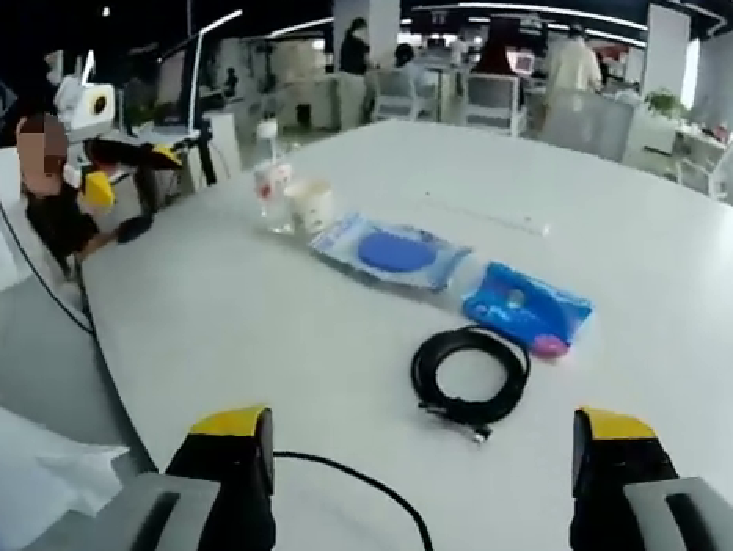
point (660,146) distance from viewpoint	10 ft.
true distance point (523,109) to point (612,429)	9 ft.
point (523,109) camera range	7 ft.
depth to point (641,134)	10 ft.
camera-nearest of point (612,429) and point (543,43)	Point (612,429).
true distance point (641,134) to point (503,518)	17 ft.
